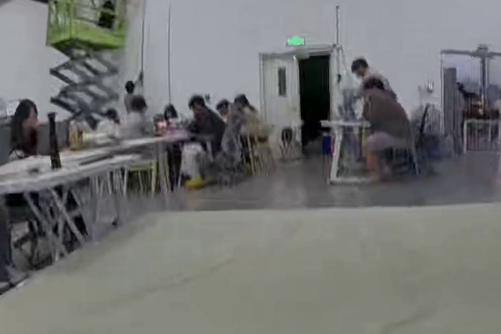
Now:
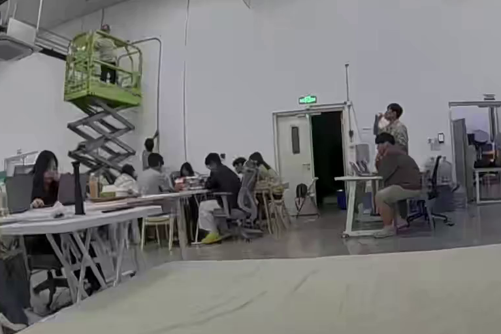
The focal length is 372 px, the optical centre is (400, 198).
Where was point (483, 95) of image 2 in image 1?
[476, 45]
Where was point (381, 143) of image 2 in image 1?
[369, 88]
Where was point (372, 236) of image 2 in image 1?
[357, 183]
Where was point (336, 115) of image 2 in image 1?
[324, 58]
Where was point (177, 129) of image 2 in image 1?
[162, 71]
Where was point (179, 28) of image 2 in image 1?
out of view
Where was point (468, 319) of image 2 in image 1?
[459, 287]
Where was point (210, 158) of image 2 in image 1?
[194, 101]
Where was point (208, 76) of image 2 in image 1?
[194, 16]
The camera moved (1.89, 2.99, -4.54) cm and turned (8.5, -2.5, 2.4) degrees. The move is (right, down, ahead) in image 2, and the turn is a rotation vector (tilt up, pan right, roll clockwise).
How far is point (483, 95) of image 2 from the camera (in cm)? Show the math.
Same point in image 1: (476, 45)
Lens distortion: too large to triangulate
Depth ~ 725.6 cm
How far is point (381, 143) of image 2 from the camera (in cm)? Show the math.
Same point in image 1: (369, 88)
Lens distortion: small
Without the rotation = (369, 88) rotated by (-8.5, 2.5, -2.4) degrees = (383, 147)
Shift in y = 147 - 143 = 4 px, too small to triangulate
Depth ~ 453.5 cm
